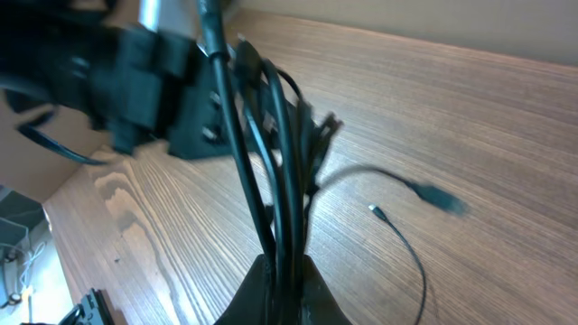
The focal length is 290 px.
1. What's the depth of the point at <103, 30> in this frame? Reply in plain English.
The distance between the lens and the point at <103, 30> is 171 mm.
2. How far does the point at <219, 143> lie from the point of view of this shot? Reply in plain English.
The z-distance from the camera to the point at <219, 143> is 173 mm.
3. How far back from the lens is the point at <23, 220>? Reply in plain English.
The scene depth at the point at <23, 220> is 2139 mm.
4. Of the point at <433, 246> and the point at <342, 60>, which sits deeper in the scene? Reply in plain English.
For the point at <433, 246> versus the point at <342, 60>, the deeper object is the point at <342, 60>.
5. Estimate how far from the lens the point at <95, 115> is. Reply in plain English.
Measured from the camera, the point at <95, 115> is 172 mm away.
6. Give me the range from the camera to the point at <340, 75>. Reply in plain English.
From where the picture was taken, the point at <340, 75> is about 587 mm away.
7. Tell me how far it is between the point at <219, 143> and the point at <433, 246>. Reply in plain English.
Going straight from the point at <219, 143> to the point at <433, 246> covers 316 mm.
